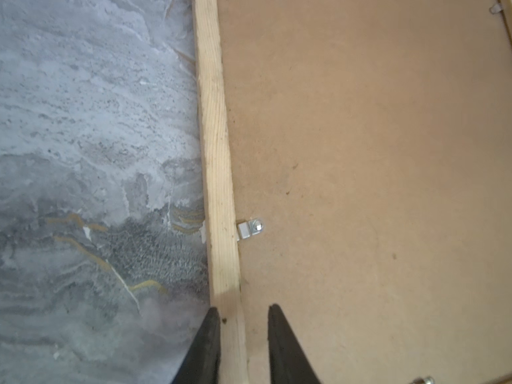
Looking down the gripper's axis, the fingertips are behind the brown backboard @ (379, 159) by 91 millimetres.
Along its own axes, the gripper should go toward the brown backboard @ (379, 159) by 100 millimetres to the right and 35 millimetres up.
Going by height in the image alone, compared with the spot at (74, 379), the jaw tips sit higher.
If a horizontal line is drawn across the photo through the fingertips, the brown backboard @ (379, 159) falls above it.
